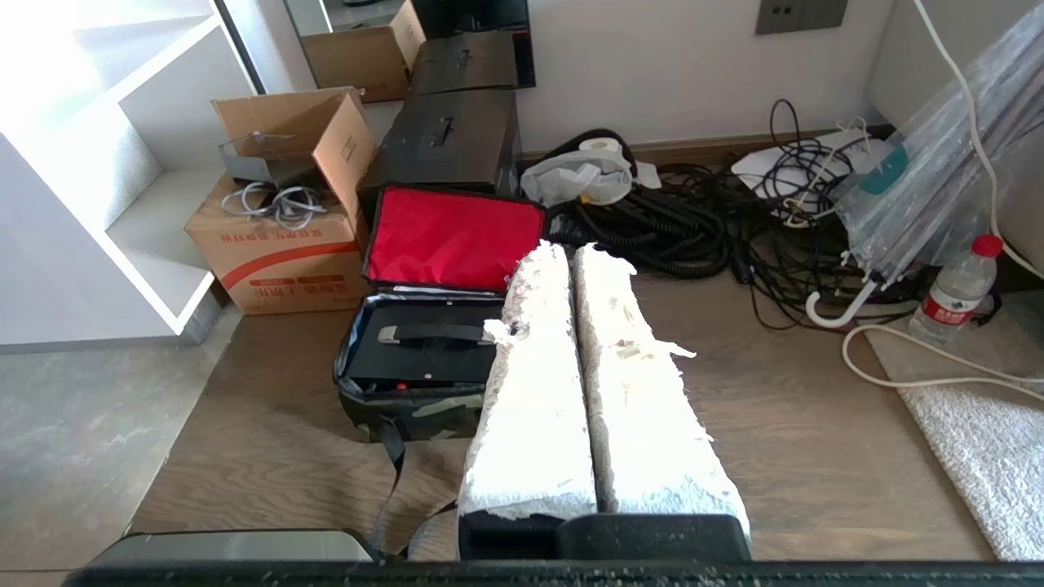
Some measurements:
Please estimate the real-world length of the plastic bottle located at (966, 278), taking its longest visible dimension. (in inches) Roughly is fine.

8 inches

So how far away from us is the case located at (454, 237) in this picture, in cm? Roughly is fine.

89 centimetres

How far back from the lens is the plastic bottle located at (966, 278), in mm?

782 millimetres

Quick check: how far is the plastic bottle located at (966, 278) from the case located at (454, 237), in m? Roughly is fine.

0.79 metres

